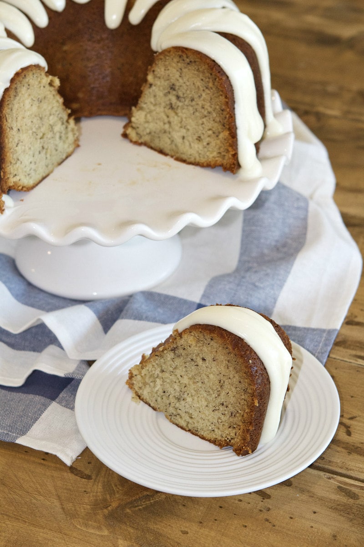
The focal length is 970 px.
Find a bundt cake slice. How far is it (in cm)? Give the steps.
Pixel: (219, 376)
Edges: (130, 374), (289, 378)
Size in pixels = sqrt((289 - 130)^2 + (378 - 374)^2) = 159 px
True size: about 9.7 cm
Depth = focal length * true size / size in pixels = 970 * 9.7 / 159 = 59.2 cm
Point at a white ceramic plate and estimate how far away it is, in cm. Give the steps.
Pixel: (191, 454)
Edges: (77, 421), (331, 438)
Size in pixels = sqrt((331 - 77)^2 + (438 - 421)^2) = 255 px
True size: about 15.5 cm
Depth = focal length * true size / size in pixels = 970 * 15.5 / 255 = 59.0 cm
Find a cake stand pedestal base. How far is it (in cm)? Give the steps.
Pixel: (97, 266)
Edges: (18, 268), (177, 265)
Size in pixels = sqrt((177 - 18)^2 + (268 - 265)^2) = 159 px
True size: about 12.3 cm
Depth = focal length * true size / size in pixels = 970 * 12.3 / 159 = 75.0 cm
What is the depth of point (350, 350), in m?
0.700
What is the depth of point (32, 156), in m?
0.698
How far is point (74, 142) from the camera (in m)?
0.747
